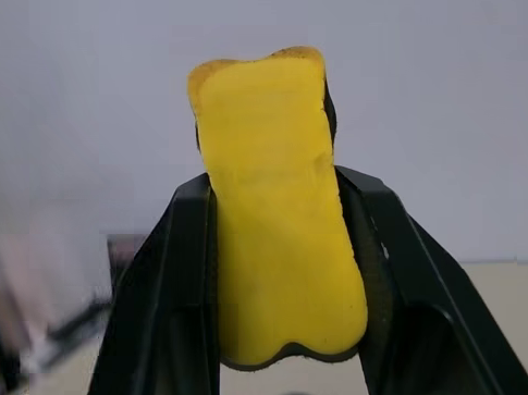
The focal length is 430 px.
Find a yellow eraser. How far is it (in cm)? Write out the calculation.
Pixel: (277, 206)
Endpoints: (259, 60), (297, 351)
Size in the image = sqrt((297 - 259)^2 + (351 - 60)^2) = 293 px
Real size ≈ 5.5 cm
Distance = focal length * real size / size in the image = 430 * 5.5 / 293 = 8.1 cm
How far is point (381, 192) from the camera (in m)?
0.08
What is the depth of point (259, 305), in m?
0.07
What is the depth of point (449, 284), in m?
0.06
